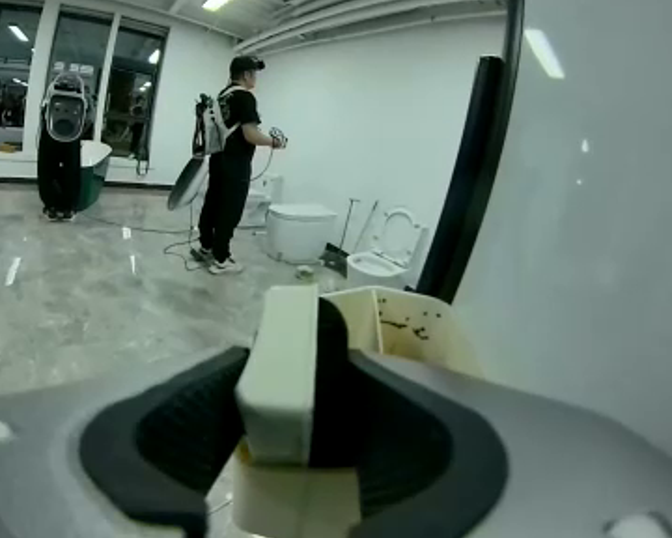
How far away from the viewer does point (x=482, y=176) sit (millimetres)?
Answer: The depth is 155 mm.
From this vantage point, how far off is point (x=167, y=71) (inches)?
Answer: The camera is 122.3 in from point (x=167, y=71).
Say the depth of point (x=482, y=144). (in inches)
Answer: Close to 6.0 in.
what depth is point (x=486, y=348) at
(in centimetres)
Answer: Somewhere near 12.5 cm.
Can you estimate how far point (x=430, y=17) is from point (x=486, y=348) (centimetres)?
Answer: That's roughly 296.0 cm.
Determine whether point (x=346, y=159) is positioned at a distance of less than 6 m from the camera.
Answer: Yes
